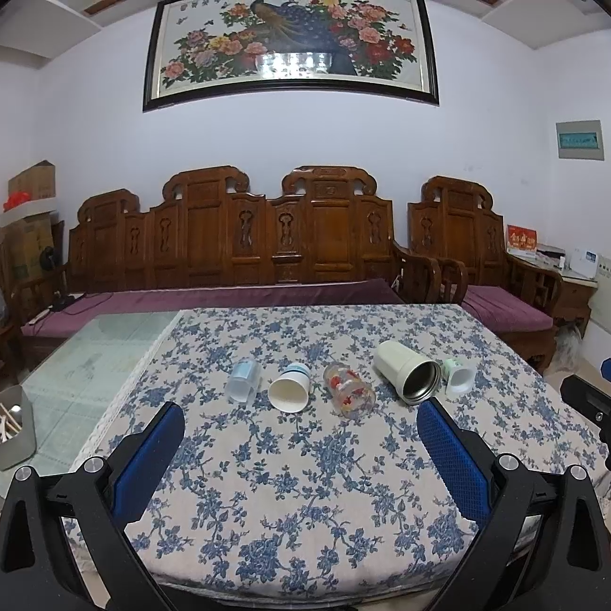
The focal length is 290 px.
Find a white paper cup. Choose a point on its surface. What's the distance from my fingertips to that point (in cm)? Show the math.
Where the fingertips would meet: pixel (301, 396), depth ≈ 13.1 cm
White paper cup: pixel (290, 390), depth ≈ 49.0 cm
Ahead = object depth − fingertip depth = 49.0 − 13.1 = 35.9 cm
Right of the fingertips ≈ -1.9 cm
Down from the fingertips ≈ 8.6 cm
Distance = √(ahead² + right² + down²) = √(35.9² + (-1.9)² + 8.6²) = 37.0 cm
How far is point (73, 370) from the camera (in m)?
0.591
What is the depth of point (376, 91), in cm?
127.4
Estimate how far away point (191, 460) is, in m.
0.389
